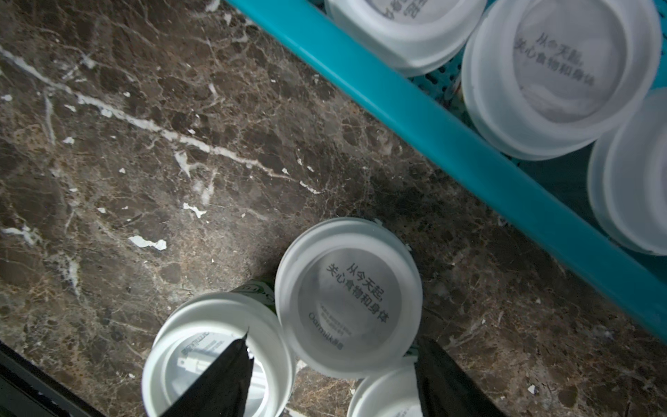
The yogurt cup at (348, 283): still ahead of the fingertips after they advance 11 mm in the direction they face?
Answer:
yes
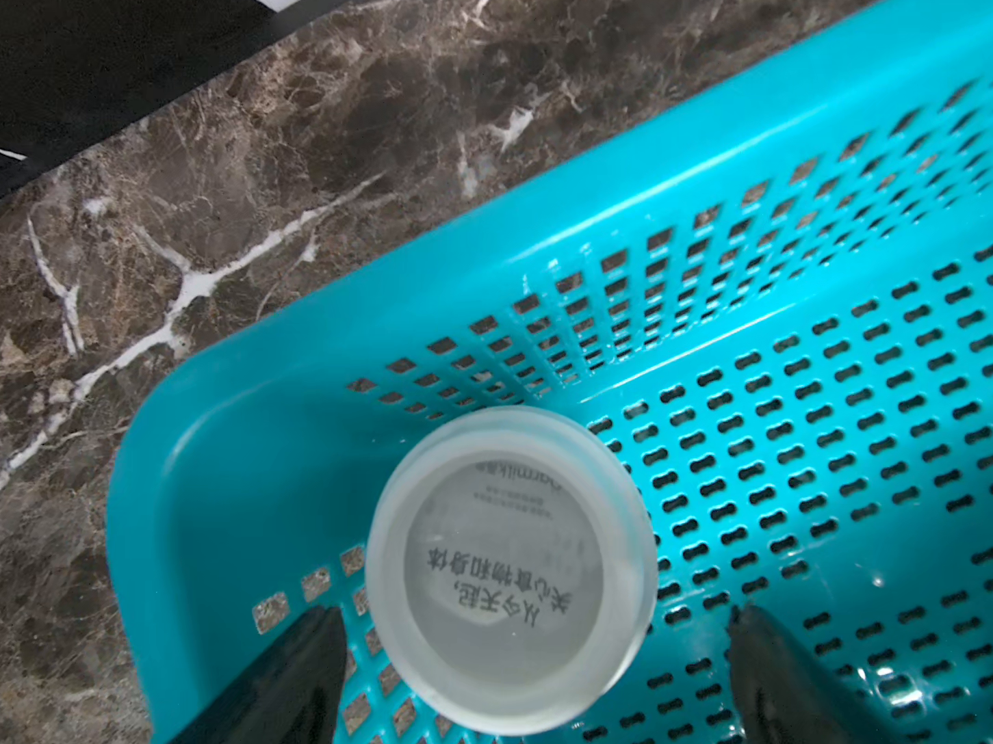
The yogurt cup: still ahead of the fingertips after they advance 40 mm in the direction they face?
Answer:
no
